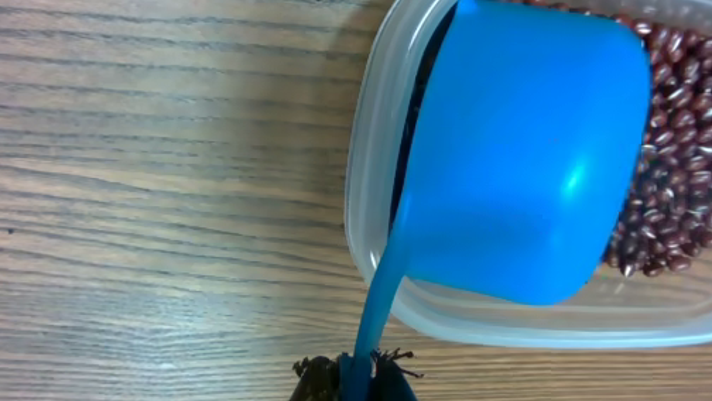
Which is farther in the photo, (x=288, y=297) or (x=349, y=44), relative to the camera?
(x=288, y=297)

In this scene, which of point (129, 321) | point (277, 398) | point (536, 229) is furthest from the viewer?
point (277, 398)

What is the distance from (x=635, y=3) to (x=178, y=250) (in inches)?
7.44

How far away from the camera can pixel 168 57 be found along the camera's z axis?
0.164m

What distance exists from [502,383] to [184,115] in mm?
212

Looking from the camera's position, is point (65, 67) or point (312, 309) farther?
point (312, 309)

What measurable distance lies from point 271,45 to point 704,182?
6.65 inches

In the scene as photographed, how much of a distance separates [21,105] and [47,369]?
0.116 m

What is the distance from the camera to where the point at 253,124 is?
17.8cm

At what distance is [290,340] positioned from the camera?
216 mm

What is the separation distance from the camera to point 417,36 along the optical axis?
0.104 meters

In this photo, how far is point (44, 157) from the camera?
16.9 centimetres

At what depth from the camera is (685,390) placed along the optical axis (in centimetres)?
27.7

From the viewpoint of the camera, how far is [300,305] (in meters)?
0.210

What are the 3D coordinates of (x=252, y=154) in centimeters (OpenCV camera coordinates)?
(-4.1, -1.8, 18.1)

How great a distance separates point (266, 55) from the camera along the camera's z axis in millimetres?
169

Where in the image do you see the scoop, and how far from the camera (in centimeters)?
[526,147], 11.3 centimeters

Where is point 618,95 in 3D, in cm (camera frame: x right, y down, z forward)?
(6.7, -2.7, 11.5)
